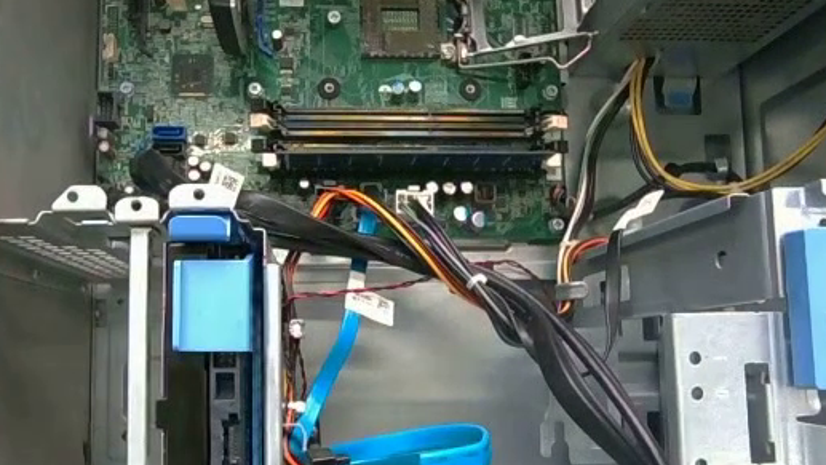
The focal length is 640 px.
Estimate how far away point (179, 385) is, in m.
0.182
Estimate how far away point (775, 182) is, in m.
0.303
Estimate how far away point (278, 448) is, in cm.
18.9
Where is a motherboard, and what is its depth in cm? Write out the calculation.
Position in the image: (286, 47)
Opposite edges: (100, 66), (563, 79)
Apparent size = √((563 − 100)² + (79 − 66)²) = 463 px
Real size ≈ 24.4 cm
Distance from the camera = focal length × real size / apparent size = 640 × 24.4 / 463 = 33.7 cm
